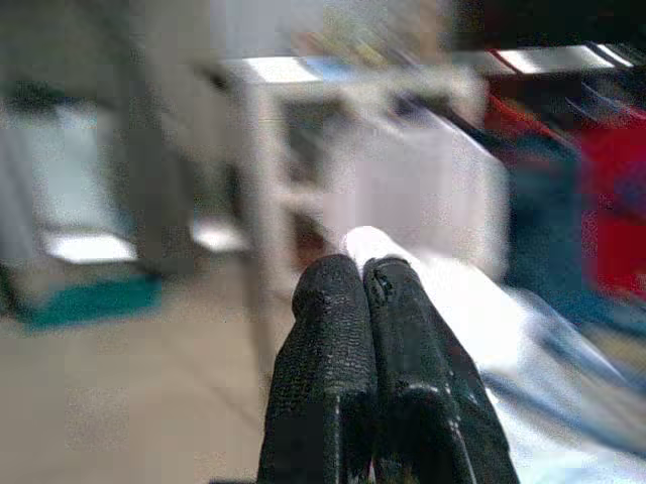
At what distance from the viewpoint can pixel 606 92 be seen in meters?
0.809

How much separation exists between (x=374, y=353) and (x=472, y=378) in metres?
0.015

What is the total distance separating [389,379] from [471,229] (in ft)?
2.232

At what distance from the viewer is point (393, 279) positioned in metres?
0.074

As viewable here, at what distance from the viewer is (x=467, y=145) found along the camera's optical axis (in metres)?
0.668

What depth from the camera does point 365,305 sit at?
0.073 metres

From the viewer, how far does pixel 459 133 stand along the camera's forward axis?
67.0 centimetres

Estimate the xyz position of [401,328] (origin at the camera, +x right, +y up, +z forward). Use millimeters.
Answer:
(12, -13, 64)

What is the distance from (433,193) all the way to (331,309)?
68.6 centimetres

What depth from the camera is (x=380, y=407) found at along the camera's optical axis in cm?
5.8

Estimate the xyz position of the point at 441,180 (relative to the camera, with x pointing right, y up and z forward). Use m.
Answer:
(0.199, 0.108, 0.707)

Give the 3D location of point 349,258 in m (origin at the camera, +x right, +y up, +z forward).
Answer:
(0.005, -0.003, 0.090)

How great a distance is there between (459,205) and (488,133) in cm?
17.0

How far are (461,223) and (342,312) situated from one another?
0.674m

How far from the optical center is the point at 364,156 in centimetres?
80.2

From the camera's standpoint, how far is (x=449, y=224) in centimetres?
71.2

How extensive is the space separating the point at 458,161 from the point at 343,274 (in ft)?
2.142

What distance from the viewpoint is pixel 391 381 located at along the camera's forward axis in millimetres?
59
